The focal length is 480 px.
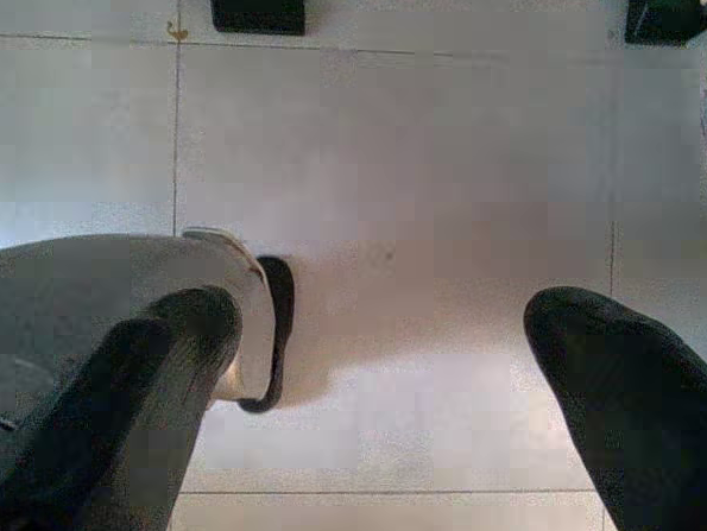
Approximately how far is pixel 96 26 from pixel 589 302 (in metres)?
0.69

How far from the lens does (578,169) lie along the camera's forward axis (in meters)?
0.61

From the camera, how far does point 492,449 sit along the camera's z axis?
619mm

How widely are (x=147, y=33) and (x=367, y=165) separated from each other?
318 millimetres

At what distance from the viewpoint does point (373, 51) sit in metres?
0.59

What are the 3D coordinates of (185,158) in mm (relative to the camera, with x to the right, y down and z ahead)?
(-209, -133, 600)

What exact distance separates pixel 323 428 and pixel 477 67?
1.618 ft

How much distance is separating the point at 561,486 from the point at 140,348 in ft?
2.25

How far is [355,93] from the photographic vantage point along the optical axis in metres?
0.59

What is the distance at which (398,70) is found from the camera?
592 millimetres

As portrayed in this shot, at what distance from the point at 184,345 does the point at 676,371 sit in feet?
0.24

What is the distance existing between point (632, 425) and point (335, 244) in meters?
0.54

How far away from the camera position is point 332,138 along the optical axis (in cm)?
59.8

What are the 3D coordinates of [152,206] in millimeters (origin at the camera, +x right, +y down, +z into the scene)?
(-252, -74, 604)

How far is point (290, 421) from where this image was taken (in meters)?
0.61

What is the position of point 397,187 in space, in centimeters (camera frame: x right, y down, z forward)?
(5.5, -9.8, 60.2)

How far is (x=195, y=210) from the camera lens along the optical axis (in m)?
0.60

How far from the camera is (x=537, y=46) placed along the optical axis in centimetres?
59.3
